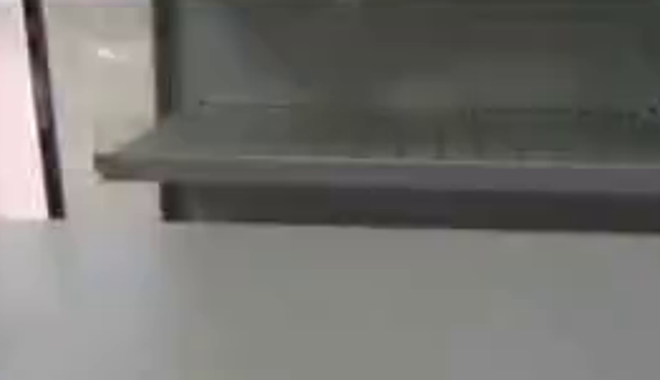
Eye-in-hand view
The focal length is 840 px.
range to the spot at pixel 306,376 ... 37.7 cm
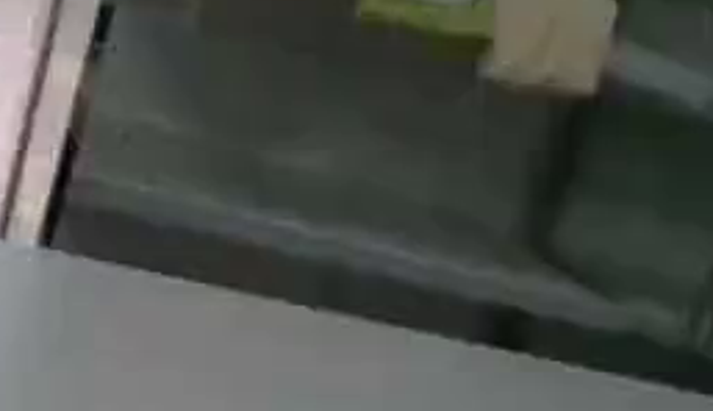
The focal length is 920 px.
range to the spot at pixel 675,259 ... 145.3 cm
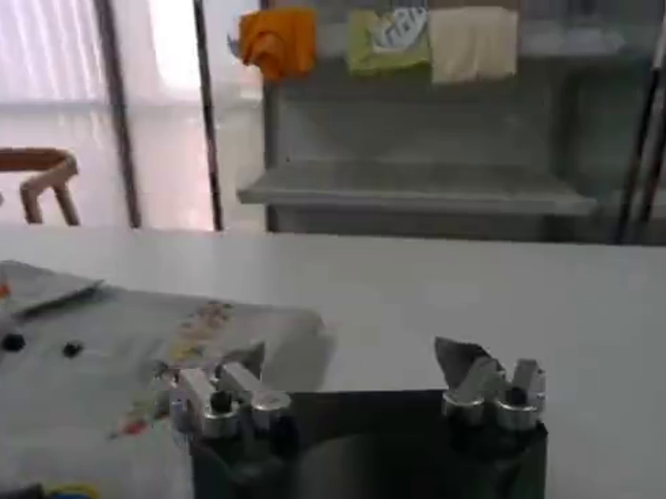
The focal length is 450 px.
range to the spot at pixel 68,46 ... 178.2 cm
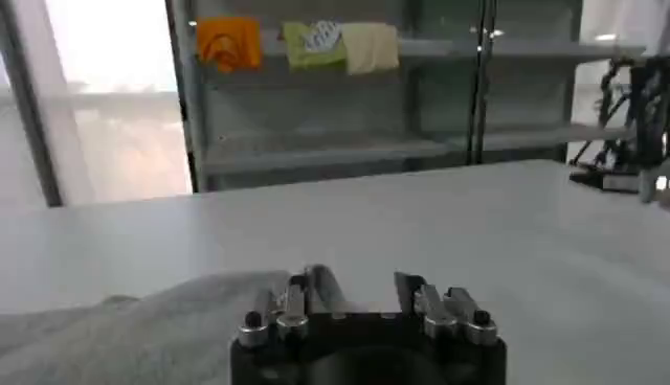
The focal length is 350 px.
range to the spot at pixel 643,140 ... 170.6 cm
